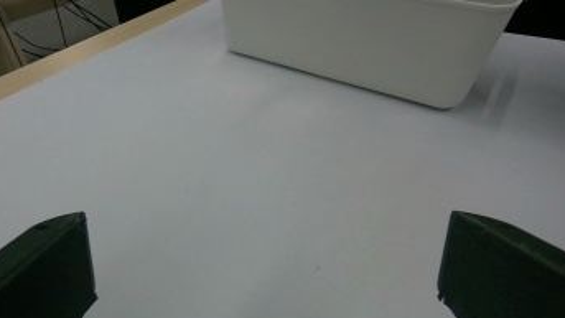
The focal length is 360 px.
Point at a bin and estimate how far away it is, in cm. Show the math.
Position in the image: (373, 42)
Opposite edges: (244, 55), (488, 55)
Apparent size = 488 - 244 = 244 px
Actual size ≈ 23.9 cm
Depth = focal length × actual size / apparent size = 360 × 23.9 / 244 = 35.3 cm
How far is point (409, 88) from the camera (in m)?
0.337
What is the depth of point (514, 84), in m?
0.381
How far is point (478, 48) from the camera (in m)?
0.291
